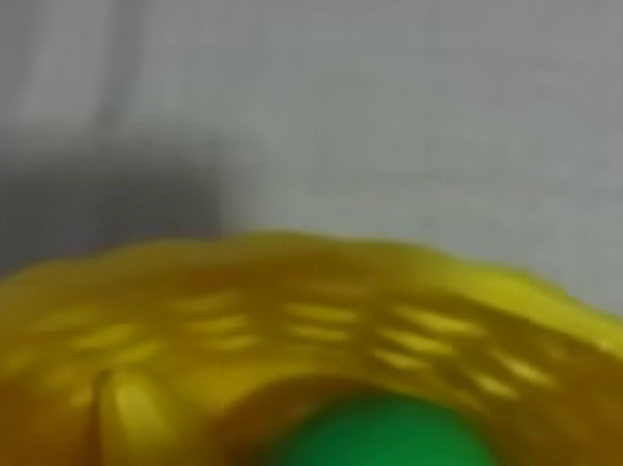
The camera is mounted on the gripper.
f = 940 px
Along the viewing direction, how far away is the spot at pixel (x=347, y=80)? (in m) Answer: ~0.300 m
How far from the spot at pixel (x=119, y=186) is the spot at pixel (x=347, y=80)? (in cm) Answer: ~8.1 cm
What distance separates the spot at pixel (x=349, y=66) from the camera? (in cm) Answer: ~30.1 cm
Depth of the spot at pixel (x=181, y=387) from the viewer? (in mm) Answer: ~237 mm
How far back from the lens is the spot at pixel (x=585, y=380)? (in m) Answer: ~0.195 m
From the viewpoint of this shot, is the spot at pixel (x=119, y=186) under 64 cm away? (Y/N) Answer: Y
